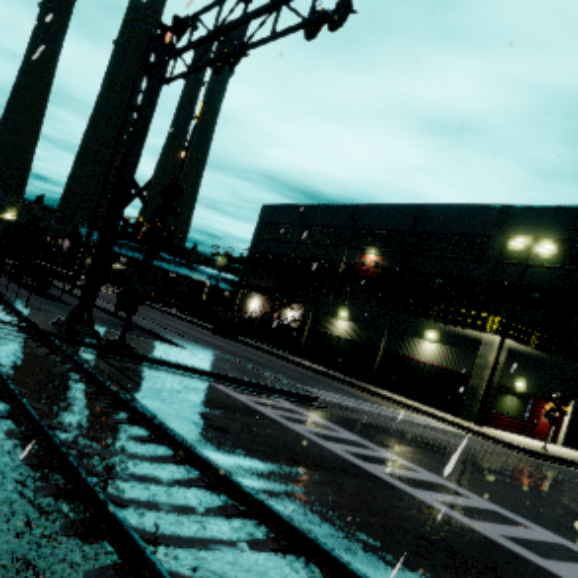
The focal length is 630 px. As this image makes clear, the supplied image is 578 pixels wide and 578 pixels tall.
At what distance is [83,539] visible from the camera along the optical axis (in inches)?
179

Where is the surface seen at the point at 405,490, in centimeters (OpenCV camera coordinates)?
(214, 388, 1253)

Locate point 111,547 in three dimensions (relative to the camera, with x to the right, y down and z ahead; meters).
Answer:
(-1.47, 2.13, 5.01)

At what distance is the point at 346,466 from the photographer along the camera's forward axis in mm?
12928

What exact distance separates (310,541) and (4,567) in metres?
3.13

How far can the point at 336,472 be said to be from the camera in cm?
1202

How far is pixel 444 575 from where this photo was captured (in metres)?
8.06

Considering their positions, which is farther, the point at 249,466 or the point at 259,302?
the point at 259,302

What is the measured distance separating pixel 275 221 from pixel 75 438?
6406 centimetres

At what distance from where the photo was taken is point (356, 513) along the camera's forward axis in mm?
9507

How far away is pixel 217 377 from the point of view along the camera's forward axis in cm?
1977

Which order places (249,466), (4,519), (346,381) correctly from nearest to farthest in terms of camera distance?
(4,519) → (249,466) → (346,381)

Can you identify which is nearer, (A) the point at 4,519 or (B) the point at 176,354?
(A) the point at 4,519

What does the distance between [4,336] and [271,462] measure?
7.14 meters

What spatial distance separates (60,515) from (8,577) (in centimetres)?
114

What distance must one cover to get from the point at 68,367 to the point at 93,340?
5935mm

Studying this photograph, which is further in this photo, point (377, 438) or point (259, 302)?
point (259, 302)

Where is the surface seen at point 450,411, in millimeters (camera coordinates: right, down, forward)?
(8733, 6886, 36808)

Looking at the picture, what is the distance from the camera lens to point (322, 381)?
115ft

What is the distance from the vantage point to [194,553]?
550 centimetres

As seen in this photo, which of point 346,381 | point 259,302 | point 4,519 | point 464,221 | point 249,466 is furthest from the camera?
point 259,302

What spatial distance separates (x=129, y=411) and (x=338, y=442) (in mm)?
6982

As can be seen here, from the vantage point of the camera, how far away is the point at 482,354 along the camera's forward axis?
36.1 m
